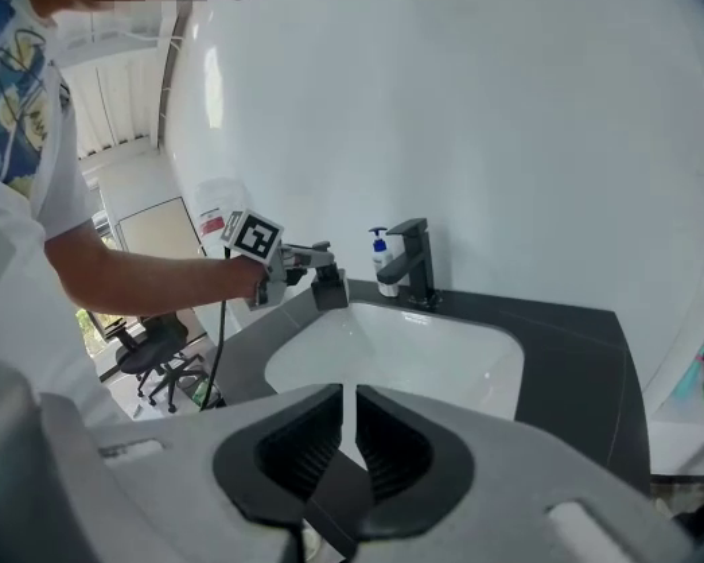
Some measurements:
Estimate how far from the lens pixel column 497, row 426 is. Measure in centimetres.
5.5

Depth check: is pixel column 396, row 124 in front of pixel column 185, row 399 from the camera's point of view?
Yes.

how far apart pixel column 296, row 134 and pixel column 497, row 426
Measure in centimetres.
71.8

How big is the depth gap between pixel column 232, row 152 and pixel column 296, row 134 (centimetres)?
27.3

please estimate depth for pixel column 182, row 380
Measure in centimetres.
133.1

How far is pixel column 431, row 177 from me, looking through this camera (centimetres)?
36.7

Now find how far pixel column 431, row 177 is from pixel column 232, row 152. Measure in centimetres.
94.2

